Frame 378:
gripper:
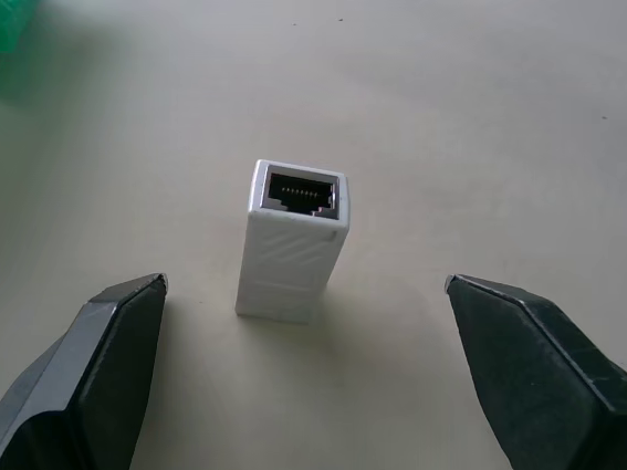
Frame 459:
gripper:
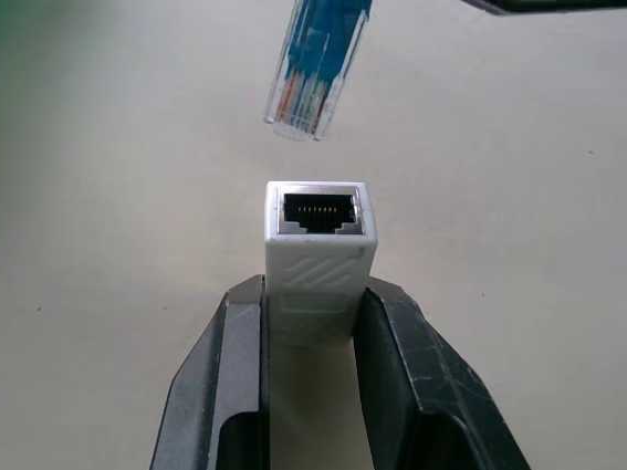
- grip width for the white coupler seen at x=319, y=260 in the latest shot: 2.0 cm.
